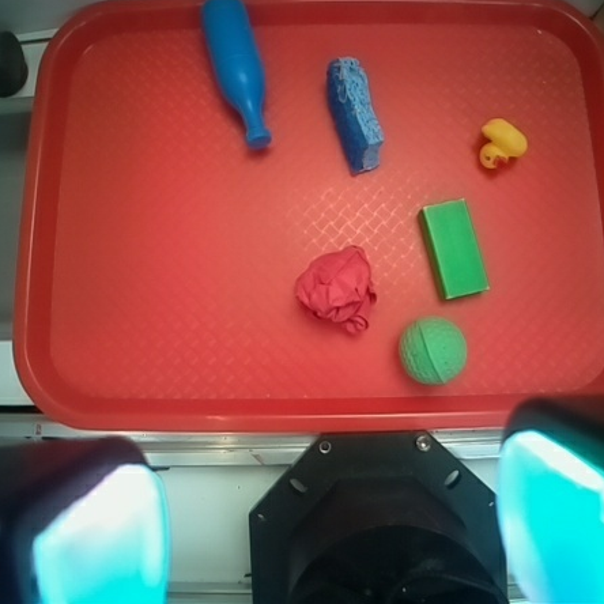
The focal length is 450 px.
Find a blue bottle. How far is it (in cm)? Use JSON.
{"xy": [234, 64], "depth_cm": 28.7}
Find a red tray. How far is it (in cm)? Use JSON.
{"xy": [181, 347], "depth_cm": 29.0}
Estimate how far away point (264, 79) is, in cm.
29.4
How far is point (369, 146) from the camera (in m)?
0.282
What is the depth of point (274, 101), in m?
0.310
